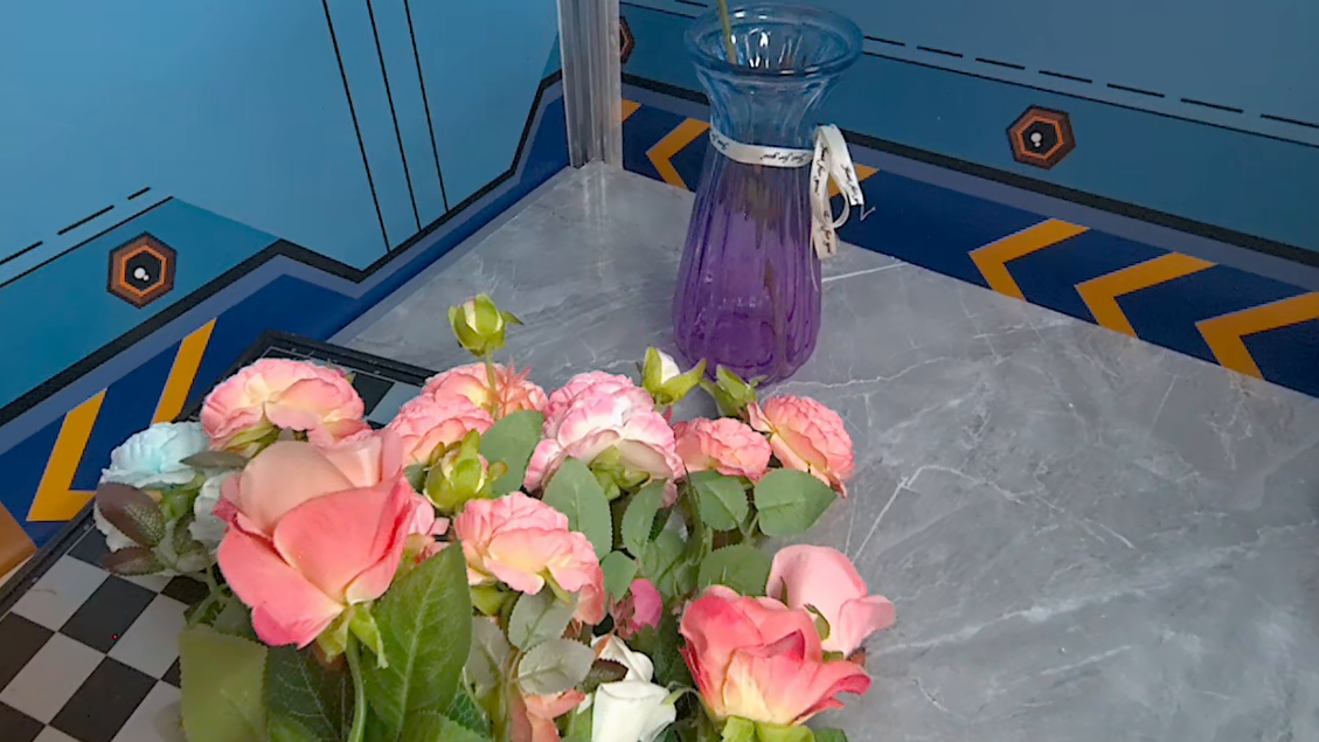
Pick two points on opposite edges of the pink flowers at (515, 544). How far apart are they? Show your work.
Real size ≈ 6.3 cm
Edges: (453, 523), (600, 574)
Apparent size = √((600 − 453)² + (574 − 523)²) = 156 px
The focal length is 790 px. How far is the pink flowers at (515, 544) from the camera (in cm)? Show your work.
Depth = focal length × real size ÷ apparent size = 790 × 6.3 ÷ 156 = 31.9 cm
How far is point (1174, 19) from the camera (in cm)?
50.6
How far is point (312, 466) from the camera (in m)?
0.253
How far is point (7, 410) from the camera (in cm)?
47.6
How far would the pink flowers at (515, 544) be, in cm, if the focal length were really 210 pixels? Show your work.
Depth = focal length × real size ÷ apparent size = 210 × 6.3 ÷ 156 = 8.5 cm
